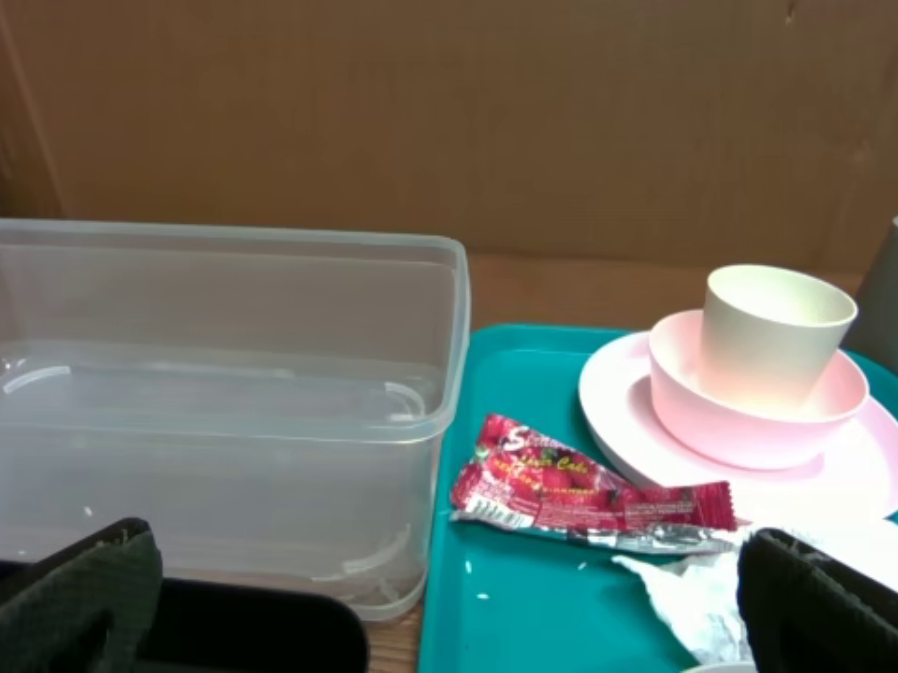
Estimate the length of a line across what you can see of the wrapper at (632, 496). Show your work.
Physical size ≈ 12.9 cm
Edges: (465, 465), (733, 515)
Size in pixels = √((733 - 465)² + (515 - 465)²) = 273 px
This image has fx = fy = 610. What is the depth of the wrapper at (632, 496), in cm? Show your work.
Depth = focal length × physical size / size in pixels = 610 × 12.9 / 273 = 28.8 cm
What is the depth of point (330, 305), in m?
0.39
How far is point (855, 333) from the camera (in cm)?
46.4
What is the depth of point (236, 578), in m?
0.26
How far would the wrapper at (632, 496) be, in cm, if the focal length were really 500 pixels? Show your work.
Depth = focal length × physical size / size in pixels = 500 × 12.9 / 273 = 23.6 cm
